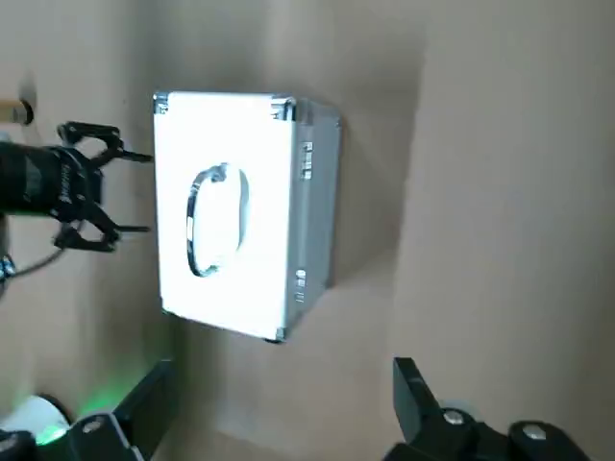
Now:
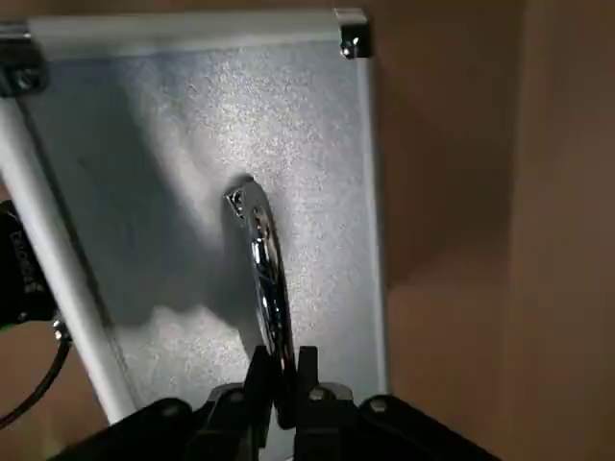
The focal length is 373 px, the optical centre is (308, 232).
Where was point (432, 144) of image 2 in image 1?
[380, 188]
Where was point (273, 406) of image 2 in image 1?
on the gripper
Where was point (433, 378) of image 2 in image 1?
[357, 369]
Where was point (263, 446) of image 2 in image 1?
on the gripper
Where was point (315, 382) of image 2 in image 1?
on the gripper
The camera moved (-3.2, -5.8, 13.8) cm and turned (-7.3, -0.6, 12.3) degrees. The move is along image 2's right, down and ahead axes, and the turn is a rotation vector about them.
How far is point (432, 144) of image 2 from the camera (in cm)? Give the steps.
Same point in image 1: (380, 188)
Lens distortion: small
With the camera's turn undone = (380, 188) rotated by (7.3, 0.6, -12.3) degrees = (369, 124)
Disparity in x = 369 - 432 = -63 px
Pixels from centre = 369 - 308 = 61 px
Depth = (focal length * move right - pixels from centre * move ahead) / disparity = (373 * (-3.2) - 61 * 13.8) / (-63) = (-1193.6 - 841.8) / (-63) = -2035.4 / (-63) = 32.3 cm
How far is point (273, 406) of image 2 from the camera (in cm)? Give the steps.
Same point in image 1: it moves with the camera, so can't triangulate
Depth by eye: about 14.3 cm
